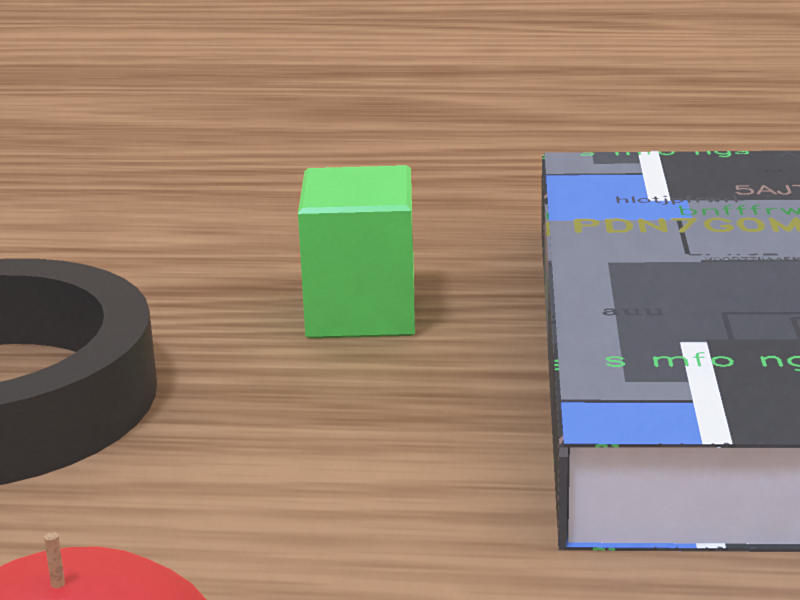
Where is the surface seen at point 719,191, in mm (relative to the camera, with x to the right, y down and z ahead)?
(105, -36, 533)

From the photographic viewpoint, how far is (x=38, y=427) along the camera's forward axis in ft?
1.424

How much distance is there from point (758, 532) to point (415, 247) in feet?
0.696

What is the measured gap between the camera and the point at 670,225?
0.508 meters

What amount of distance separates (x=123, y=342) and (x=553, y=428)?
0.124 m

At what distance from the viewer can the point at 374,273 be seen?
1.642 feet

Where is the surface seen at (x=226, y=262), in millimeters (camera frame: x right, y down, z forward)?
(-61, -13, 569)

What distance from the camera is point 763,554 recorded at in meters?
0.395

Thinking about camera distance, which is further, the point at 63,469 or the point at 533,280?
the point at 533,280

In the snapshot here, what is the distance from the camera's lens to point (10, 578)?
0.963ft

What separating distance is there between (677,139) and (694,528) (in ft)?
1.000

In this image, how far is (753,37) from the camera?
0.807 m

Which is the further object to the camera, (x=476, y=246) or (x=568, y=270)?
(x=476, y=246)

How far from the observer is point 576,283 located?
0.470 m

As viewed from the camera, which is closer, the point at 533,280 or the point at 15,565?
the point at 15,565

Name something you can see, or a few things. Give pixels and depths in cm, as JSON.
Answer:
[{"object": "block", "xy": [357, 252], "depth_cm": 49.8}]

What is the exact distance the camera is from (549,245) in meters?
0.499

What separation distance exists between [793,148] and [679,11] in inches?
8.61
